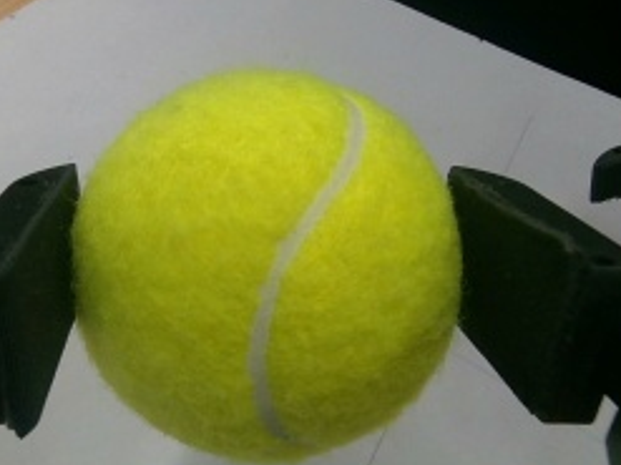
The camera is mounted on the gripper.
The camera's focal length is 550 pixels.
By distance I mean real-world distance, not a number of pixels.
The vector from the point at (378,139) to the point at (212,300) has a length of 4 cm.
The vector from the point at (292,114) to the point at (61,383) has a length of 16 cm.
The vector from the point at (212,315) to the point at (549,463) has a length of 20 cm.
Ranking the point at (61,383) and the point at (549,463) by depth, the farther comes out as the point at (549,463).
From the lens, the point at (212,300) is about 8 cm away.
The point at (212,315) has a depth from the camera of 8 cm.
The z-distance from the camera to the point at (546,240) is 9 cm.
